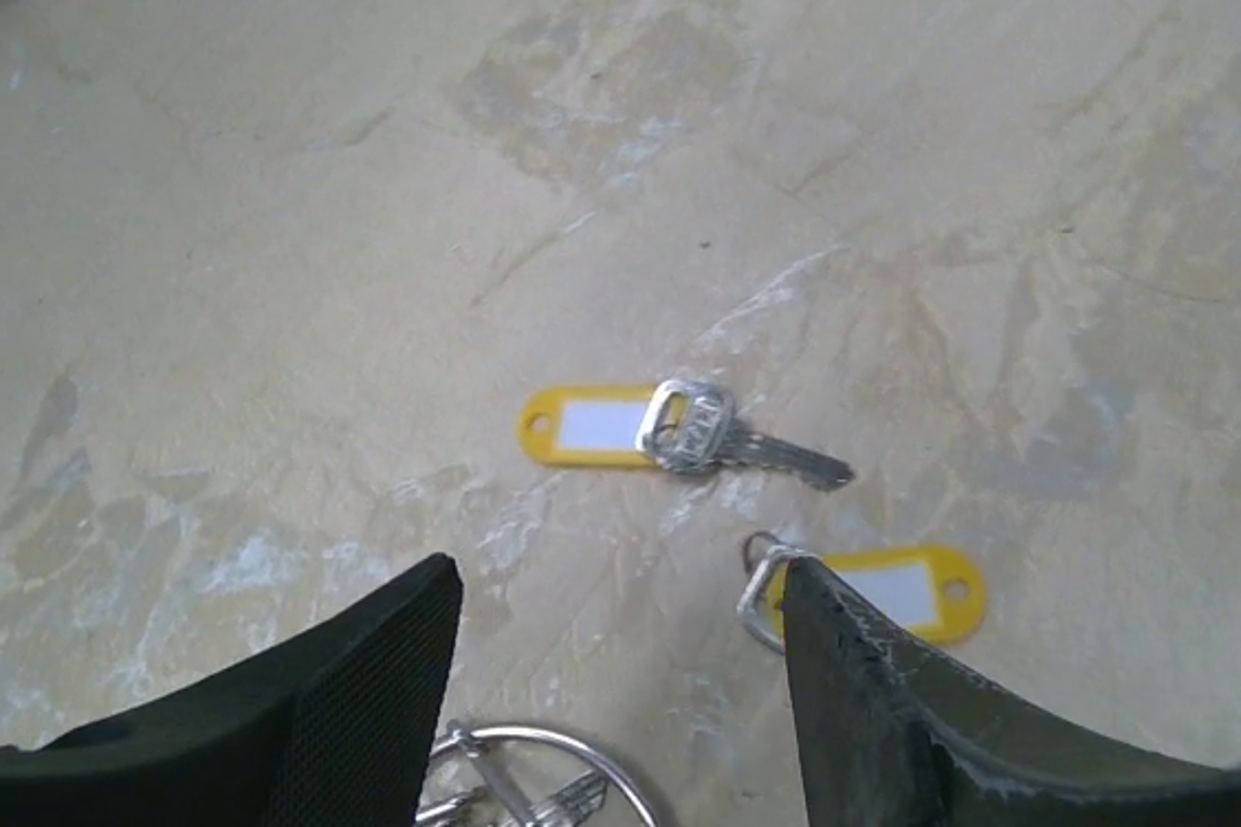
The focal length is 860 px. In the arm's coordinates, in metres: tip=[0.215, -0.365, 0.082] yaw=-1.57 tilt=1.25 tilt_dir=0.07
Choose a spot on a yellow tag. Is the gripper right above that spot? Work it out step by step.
Yellow tag: at (573, 425)
Where the gripper would land: (684, 640)
Error right in the picture ≈ -0.028 m
Error up in the picture ≈ 0.057 m
Picture right, in the arm's axes = (cos(yaw), sin(yaw)) = (cos(-1.57), sin(-1.57)) = (0.001, -1.000)
Picture up, in the arm's axes = (-sin(yaw), cos(yaw)) = (1.000, 0.001)
Move = error right × picture right + error up × picture up = -0.028 × (0.001, -1.000) + 0.057 × (1.000, 0.001) = (0.057, 0.028) m
Goal = tip + move = (0.215, -0.365) + (0.057, 0.028) = (0.272, -0.337) m
Length of the move = √(0.057² + 0.028²) = 0.064 m
Lined up (within 0.02 m)? 0.064 ≥ 0.02, so no
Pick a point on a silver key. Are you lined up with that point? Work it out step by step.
Silver key: at (709, 436)
Where the gripper would land: (684, 640)
Error right in the picture ≈ 0.008 m
Error up in the picture ≈ 0.050 m
Picture right, in the arm's axes = (cos(yaw), sin(yaw)) = (cos(-1.57), sin(-1.57)) = (0.001, -1.000)
Picture up, in the arm's axes = (-sin(yaw), cos(yaw)) = (1.000, 0.001)
Move = error right × picture right + error up × picture up = 0.008 × (0.001, -1.000) + 0.050 × (1.000, 0.001) = (0.050, -0.008) m
Goal = tip + move = (0.215, -0.365) + (0.050, -0.008) = (0.265, -0.373) m
Length of the move = √(0.050² + (-0.008)²) = 0.051 m
Lined up (within 0.02 m)? 0.051 ≥ 0.02, so no
